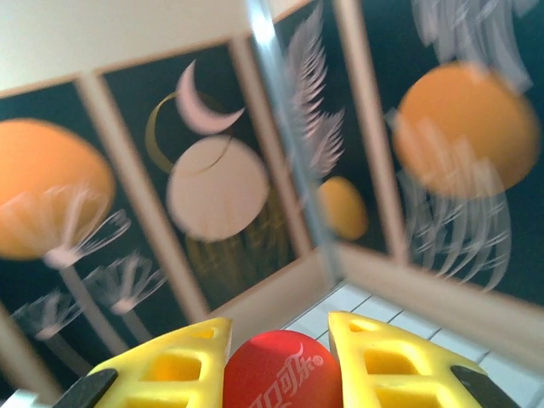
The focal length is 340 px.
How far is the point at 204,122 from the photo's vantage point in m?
0.79

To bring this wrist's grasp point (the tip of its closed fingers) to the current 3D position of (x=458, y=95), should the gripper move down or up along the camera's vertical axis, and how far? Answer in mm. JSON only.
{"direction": "up", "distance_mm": 209}

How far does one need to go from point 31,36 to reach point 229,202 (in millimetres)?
513

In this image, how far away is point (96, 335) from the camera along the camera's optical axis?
733 mm

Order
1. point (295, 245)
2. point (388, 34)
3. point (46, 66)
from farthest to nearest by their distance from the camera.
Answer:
point (295, 245), point (46, 66), point (388, 34)

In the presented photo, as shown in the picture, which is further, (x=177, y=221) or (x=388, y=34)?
(x=177, y=221)

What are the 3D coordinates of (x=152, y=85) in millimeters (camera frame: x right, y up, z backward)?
(-258, 264, -722)

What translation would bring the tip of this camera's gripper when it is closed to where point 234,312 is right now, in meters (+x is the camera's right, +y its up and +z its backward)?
(-0.103, -0.247, -0.808)

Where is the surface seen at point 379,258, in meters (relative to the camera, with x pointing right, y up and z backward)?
(0.278, -0.132, -0.863)

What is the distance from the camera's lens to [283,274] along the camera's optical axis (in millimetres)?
968

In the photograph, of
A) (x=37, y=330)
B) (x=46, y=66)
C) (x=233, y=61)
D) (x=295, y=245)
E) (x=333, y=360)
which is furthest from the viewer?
(x=295, y=245)

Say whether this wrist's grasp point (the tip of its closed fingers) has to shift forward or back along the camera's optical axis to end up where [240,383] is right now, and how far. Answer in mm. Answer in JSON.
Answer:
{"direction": "back", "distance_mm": 21}

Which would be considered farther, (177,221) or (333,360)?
(177,221)

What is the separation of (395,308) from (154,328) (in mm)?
591

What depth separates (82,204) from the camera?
68.5 cm

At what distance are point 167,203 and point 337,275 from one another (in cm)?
56.8

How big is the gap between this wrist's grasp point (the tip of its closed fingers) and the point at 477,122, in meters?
0.55

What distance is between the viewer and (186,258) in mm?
818

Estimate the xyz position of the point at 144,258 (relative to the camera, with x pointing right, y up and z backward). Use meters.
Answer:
(-0.290, -0.117, -0.766)

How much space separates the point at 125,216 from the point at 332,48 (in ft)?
1.86

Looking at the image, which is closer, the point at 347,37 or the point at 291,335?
the point at 291,335

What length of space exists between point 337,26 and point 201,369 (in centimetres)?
72.1

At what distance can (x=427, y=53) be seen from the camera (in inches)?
20.99

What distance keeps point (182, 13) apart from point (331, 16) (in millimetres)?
330

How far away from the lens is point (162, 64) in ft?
2.39

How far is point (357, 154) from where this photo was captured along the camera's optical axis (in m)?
0.77

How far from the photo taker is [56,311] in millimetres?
687
